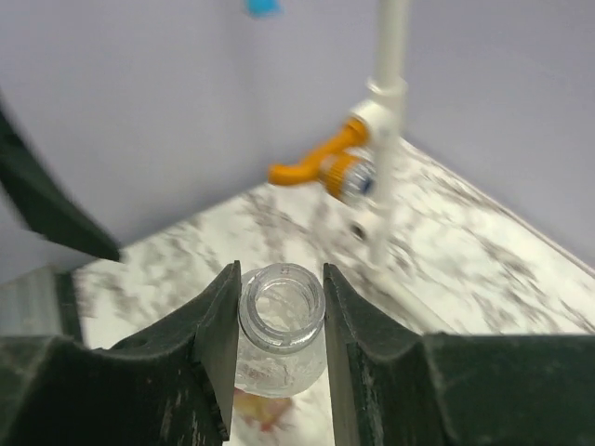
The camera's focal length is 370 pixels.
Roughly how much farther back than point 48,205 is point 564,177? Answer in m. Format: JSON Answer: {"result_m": 0.337}
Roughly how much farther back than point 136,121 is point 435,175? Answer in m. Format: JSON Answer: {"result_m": 0.151}
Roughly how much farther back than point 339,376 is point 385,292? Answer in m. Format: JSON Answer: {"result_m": 0.469}
